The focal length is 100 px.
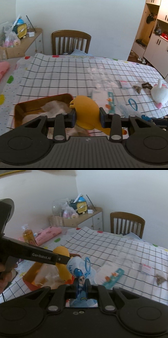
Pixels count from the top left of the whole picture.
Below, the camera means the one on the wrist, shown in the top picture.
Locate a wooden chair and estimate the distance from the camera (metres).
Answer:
(70, 41), 1.085 metres

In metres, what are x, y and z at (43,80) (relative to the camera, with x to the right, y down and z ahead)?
(-0.175, -0.015, 0.398)

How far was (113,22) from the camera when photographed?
1.012m

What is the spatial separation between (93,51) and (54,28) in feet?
1.990

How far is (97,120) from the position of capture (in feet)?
0.413

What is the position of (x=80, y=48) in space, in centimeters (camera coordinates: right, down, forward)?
(-4.0, -41.6, 109.5)

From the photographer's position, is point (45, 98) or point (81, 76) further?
point (81, 76)

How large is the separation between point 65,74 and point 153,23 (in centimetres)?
322.2

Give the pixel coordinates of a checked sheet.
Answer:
[62, 74]

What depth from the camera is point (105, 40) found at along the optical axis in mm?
1190

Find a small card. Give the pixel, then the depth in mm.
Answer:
(123, 84), 437 mm

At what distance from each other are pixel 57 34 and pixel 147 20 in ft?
9.792

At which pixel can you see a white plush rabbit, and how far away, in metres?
[160, 93], 0.344 metres

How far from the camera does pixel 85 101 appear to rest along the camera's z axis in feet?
0.464

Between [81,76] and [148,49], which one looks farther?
[148,49]

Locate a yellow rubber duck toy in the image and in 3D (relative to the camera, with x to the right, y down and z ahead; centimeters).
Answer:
[85,111], at (0.2, 3.7, 13.0)

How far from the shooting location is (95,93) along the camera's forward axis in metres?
0.353

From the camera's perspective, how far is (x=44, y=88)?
36.8cm

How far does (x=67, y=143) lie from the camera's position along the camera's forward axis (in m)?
0.053

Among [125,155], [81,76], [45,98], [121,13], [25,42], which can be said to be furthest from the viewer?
[121,13]

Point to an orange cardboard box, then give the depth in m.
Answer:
[24,104], 0.243 m

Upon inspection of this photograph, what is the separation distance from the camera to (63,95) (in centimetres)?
28.5

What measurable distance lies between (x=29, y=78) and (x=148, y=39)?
10.437 ft
